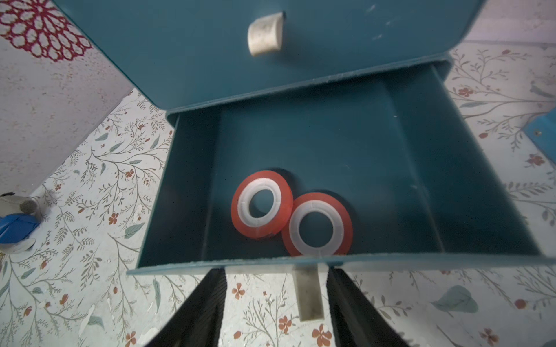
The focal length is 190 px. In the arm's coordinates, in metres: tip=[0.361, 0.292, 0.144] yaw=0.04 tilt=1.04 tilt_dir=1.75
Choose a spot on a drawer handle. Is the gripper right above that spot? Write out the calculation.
Drawer handle: at (308, 295)
Where the gripper would land: (305, 292)
Gap right in the image: about 0.014 m
Gap up in the image: about -0.006 m
Image right, in the arm's axes = (cos(yaw), sin(yaw)) = (cos(0.04), sin(0.04)) = (0.999, 0.040)
Image up, in the arm's axes = (-sin(yaw), cos(yaw)) = (-0.040, 0.999)
Move = gap right * image right + gap up * image up = 0.014 * (0.999, 0.040) + (-0.006) * (-0.040, 0.999) = (0.014, -0.005) m
Goal = tip + move = (0.361, 0.292) + (0.014, -0.005) = (0.375, 0.287) m
Length of the move = sqrt(0.014^2 + (-0.005)^2) = 0.015 m
Lined up (within 0.02 m)? 0.015 < 0.02, so yes
